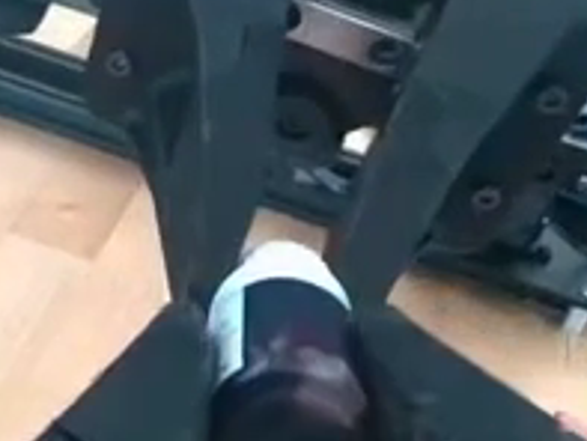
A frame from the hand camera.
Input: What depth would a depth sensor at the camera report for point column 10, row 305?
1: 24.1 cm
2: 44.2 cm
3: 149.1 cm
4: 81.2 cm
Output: 2
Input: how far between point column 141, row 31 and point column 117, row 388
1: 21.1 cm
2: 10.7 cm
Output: 2
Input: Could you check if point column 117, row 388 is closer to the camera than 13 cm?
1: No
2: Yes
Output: 2
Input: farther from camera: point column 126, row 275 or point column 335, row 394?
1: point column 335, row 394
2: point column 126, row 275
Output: 2
